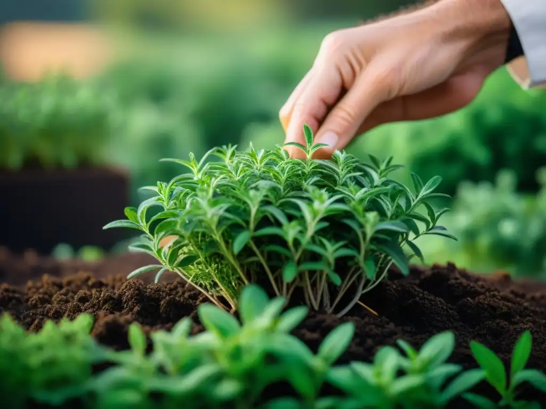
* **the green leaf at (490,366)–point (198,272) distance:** 21.4 cm
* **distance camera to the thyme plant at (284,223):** 61.7 cm
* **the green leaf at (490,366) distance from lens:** 59.5 cm
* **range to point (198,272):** 67.7 cm
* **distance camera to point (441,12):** 87.3 cm
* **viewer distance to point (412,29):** 85.5 cm
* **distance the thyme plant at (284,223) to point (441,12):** 35.1 cm
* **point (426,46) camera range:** 85.8 cm
